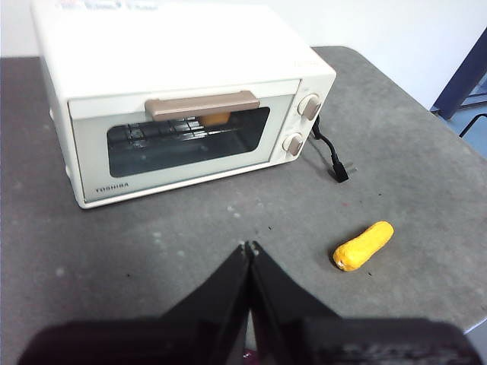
The lateral correction needed for the oven at (183, 46) is to the left.
To be level with the oven at (183, 46), the gripper must still advance 363 mm.
From the hand camera's perspective, the oven at (183, 46) is offset from the gripper centerline by 80 mm up.
